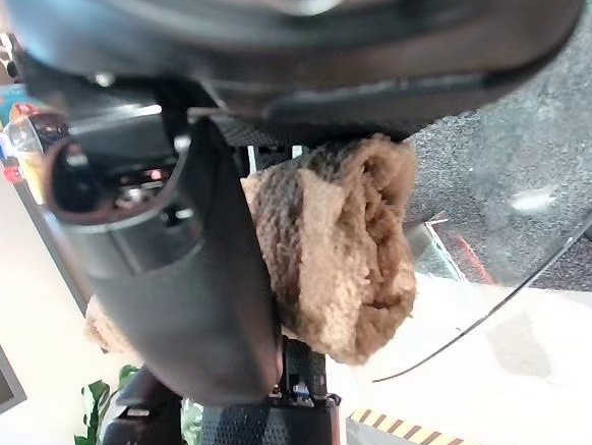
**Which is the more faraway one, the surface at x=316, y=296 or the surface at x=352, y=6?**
The more distant is the surface at x=316, y=296.

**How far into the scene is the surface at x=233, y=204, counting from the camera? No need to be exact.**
Roughly 0.07 m from the viewpoint.

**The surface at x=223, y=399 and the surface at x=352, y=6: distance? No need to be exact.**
roughly 0.10 m

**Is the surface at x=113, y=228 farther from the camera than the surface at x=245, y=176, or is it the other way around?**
Looks like the surface at x=245, y=176.

